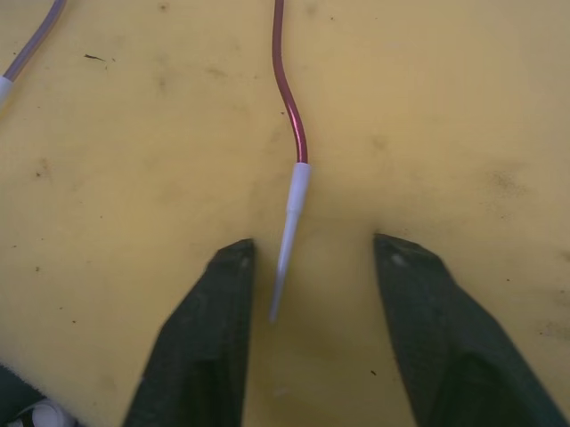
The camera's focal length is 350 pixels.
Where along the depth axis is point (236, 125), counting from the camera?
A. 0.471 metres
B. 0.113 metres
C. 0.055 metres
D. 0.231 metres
B
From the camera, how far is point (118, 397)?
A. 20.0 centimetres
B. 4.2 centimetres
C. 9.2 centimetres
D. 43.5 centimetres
C
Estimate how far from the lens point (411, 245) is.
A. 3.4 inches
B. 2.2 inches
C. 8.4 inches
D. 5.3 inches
A
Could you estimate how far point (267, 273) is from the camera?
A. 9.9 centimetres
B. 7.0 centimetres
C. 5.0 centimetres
A
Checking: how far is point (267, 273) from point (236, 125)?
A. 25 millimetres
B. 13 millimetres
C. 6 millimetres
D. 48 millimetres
D
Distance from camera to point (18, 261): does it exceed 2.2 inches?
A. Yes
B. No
A
